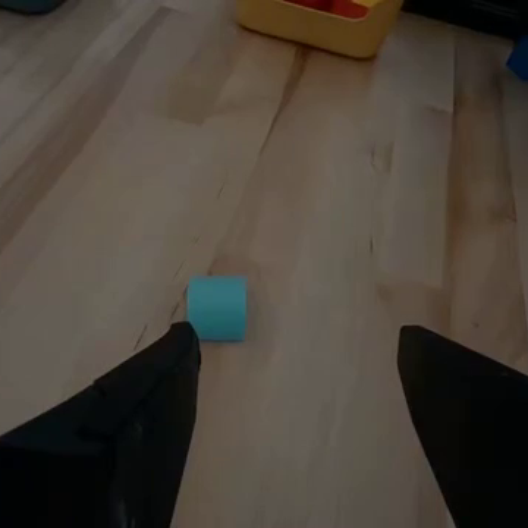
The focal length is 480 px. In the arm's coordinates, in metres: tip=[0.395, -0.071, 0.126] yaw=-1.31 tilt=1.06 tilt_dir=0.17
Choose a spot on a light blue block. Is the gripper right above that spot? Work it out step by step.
Light blue block: pixel (217, 308)
Spot straight below the gripper: (242, 496)
Offset right in the image ≈ -0.017 m
Offset up in the image ≈ 0.080 m
Image right, in the arm's axes = (cos(yaw), sin(yaw)) = (cos(-1.31), sin(-1.31)) = (0.258, -0.966)
Image up, in the arm's axes = (-sin(yaw), cos(yaw)) = (0.966, 0.258)
Move = offset right * image right + offset up * image up = -0.017 * (0.258, -0.966) + 0.080 * (0.966, 0.258) = (0.073, 0.037) m
Target = tip + move = (0.395, -0.071) + (0.073, 0.037) = (0.468, -0.034) m
Length of the move = sqrt(0.073^2 + 0.037^2) = 0.082 m
Lined up (within 0.02 m)? 0.082 >= 0.02, so no
